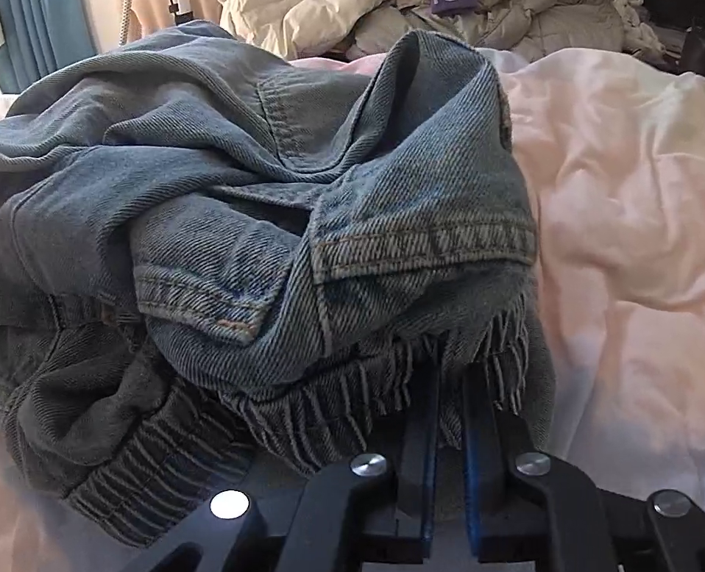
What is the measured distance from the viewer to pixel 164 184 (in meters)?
0.127

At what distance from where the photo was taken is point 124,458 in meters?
0.122

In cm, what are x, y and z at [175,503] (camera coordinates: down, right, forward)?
(7.4, -6.4, 13.4)

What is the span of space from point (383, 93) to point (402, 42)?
0.065 ft

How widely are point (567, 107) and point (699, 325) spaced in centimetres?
19.0

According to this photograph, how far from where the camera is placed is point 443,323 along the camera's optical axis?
10.3 centimetres

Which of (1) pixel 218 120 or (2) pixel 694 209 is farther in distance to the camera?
(2) pixel 694 209

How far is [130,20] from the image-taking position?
1.086 metres

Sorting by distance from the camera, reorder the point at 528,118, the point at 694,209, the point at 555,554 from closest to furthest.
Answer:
the point at 555,554 → the point at 694,209 → the point at 528,118

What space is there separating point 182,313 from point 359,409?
0.051 metres

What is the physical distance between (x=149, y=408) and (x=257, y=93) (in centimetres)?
14.5

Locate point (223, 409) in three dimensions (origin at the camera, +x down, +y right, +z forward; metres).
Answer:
(0.041, -0.045, 0.144)

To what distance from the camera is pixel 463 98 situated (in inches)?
4.68

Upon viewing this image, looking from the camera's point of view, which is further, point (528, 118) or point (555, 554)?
point (528, 118)

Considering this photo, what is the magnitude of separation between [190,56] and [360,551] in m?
0.210

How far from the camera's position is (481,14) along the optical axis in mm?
668

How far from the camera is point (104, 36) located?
1237 millimetres

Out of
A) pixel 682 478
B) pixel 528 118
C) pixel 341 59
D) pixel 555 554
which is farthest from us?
pixel 341 59

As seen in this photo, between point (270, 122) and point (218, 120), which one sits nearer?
point (218, 120)

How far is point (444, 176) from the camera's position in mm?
103

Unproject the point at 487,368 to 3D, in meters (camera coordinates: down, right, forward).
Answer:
(0.022, 0.035, 0.113)

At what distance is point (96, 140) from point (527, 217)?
159 mm

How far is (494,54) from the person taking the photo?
13.14 inches
